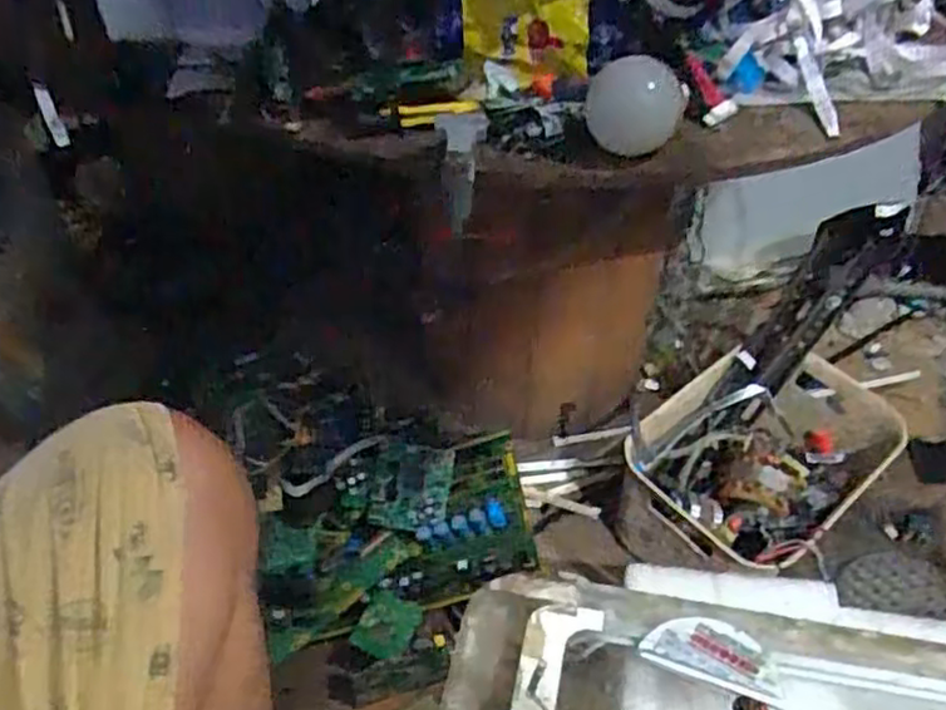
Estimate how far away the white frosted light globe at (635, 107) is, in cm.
61.6
